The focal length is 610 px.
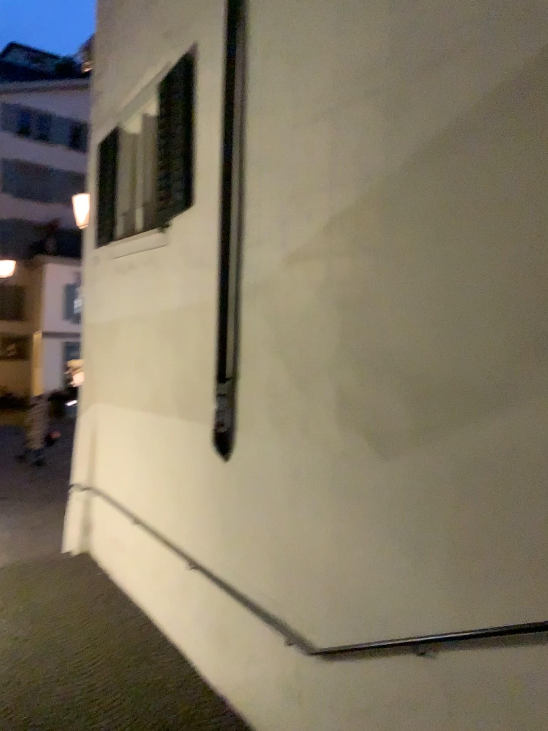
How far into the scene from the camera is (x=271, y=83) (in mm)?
4152

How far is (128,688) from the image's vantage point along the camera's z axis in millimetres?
4531

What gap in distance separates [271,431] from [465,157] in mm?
2181

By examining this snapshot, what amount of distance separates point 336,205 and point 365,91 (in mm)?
610

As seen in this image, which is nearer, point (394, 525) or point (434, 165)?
point (434, 165)

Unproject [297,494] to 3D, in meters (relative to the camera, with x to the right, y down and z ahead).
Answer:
(0.15, 0.85, 3.81)

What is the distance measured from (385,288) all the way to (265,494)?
1767mm

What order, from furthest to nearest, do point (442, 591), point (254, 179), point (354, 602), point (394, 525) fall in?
1. point (254, 179)
2. point (354, 602)
3. point (394, 525)
4. point (442, 591)

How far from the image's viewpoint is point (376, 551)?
3145 mm

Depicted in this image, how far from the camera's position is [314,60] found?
3674 mm

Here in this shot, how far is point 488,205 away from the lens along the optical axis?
253 cm

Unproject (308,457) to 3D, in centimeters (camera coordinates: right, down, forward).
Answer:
(22, 61, 371)

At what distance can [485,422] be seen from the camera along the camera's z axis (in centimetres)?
256

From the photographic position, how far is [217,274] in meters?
4.91

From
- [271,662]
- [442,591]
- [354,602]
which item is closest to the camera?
[442,591]

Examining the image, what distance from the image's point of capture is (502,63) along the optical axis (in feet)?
8.06

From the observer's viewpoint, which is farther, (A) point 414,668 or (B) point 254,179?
(B) point 254,179

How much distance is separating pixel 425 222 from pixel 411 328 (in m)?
0.50

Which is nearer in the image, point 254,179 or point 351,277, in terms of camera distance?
point 351,277

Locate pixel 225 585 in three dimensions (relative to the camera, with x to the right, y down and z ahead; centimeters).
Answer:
(-36, 174, 466)

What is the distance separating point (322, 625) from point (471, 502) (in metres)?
1.44

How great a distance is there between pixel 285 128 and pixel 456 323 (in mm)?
1981

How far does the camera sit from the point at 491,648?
2.49m
